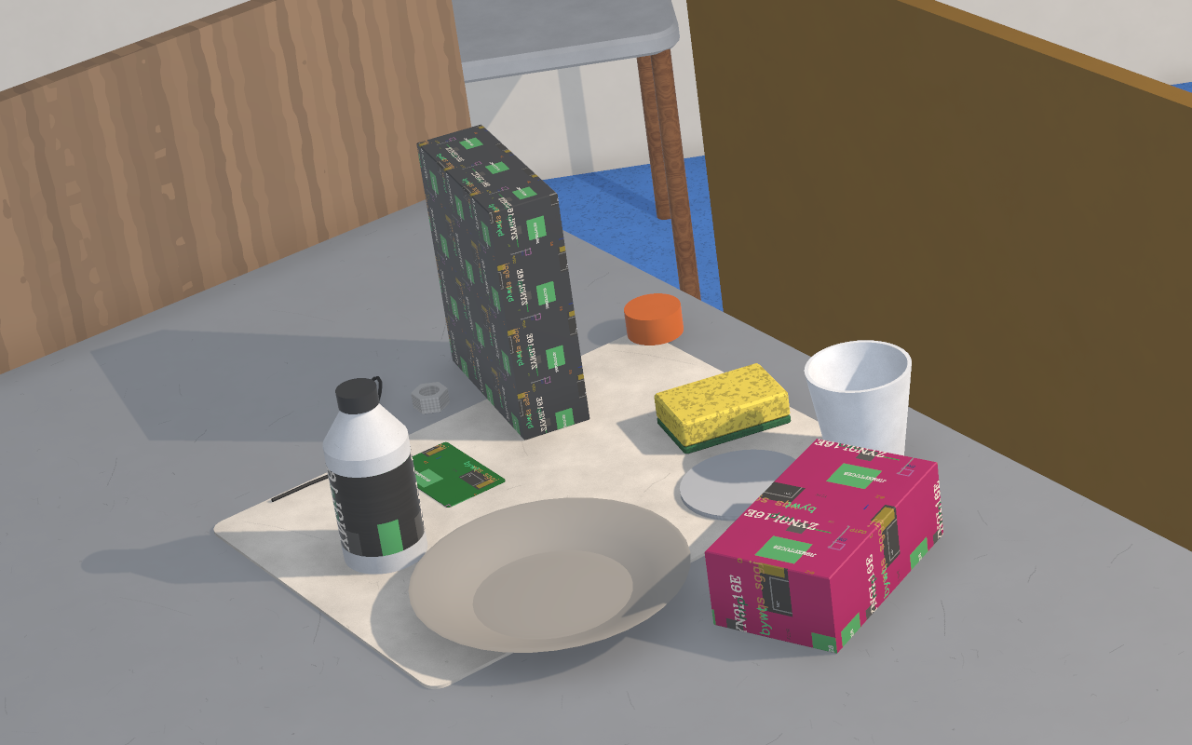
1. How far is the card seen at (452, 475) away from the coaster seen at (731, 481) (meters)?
About 0.22 meters
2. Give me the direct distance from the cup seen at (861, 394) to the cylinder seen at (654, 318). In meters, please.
About 0.30 meters
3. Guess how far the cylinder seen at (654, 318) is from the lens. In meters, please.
About 2.54 meters
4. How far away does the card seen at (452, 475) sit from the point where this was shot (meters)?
About 2.41 meters
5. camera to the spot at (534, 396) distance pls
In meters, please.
About 2.43 meters
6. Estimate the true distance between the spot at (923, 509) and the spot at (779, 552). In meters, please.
About 0.13 meters
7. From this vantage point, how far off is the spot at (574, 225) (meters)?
About 4.79 meters
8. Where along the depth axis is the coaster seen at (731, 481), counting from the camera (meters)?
About 2.34 meters
